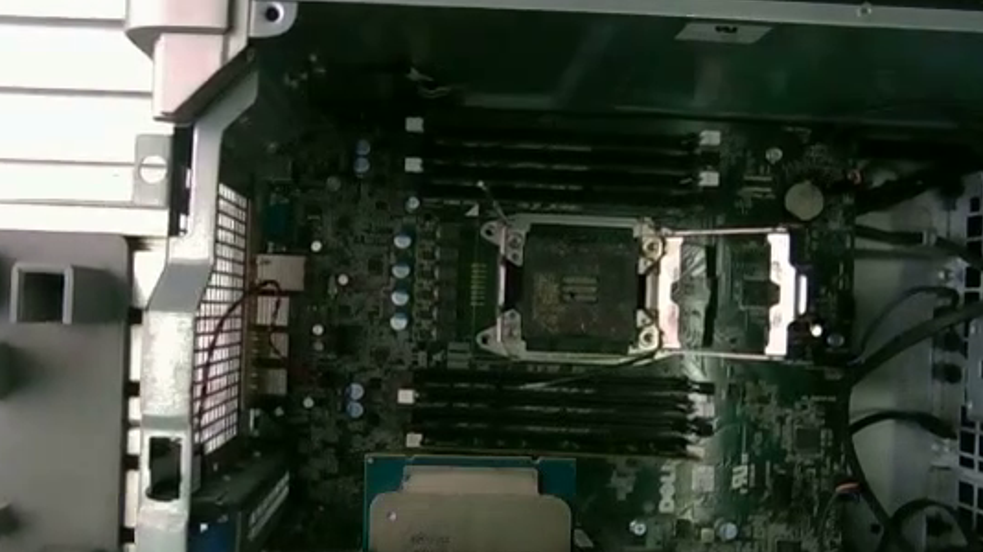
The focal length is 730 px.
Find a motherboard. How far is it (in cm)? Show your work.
Pixel: (610, 295)
Opposite edges: (258, 367), (839, 396)
Span in the image = √((839 − 258)² + (396 − 367)²) = 582 px
Actual span ≈ 29.7 cm
Distance = focal length × actual span ÷ span in the image = 730 × 29.7 ÷ 582 = 37.3 cm
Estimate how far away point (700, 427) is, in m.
0.368
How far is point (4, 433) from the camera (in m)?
0.389
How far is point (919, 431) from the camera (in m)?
0.387
